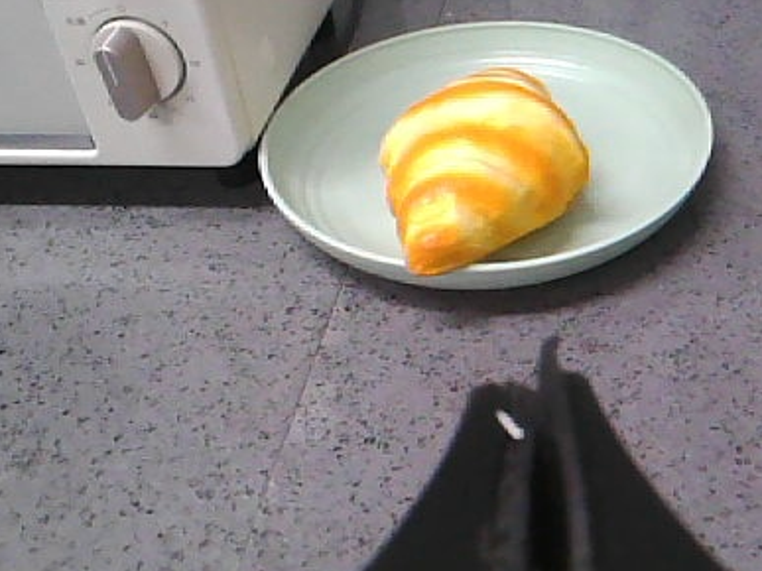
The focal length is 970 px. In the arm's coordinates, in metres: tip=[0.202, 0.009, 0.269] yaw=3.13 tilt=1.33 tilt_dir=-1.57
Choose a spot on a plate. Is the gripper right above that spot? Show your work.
Plate: pixel (658, 136)
Going straight down, the gripper lands: below the image
Error right in the image: about 0.052 m
Error up in the image: about 0.297 m
Image right, in the arm's axes = (cos(yaw), sin(yaw)) = (cos(3.13), sin(3.13)) = (-1.000, 0.012)
Image up, in the arm's axes = (-sin(yaw), cos(yaw)) = (-0.012, -1.000)
Move = error right * image right + error up * image up = 0.052 * (-1.000, 0.012) + 0.297 * (-0.012, -1.000) = (-0.056, -0.296) m
New position = tip + move = (0.202, 0.009) + (-0.056, -0.296) = (0.146, -0.287) m
Length of the move = sqrt((-0.056)^2 + (-0.296)^2) = 0.301 m
Lined up (within 0.02 m)? 0.301 >= 0.02, so no
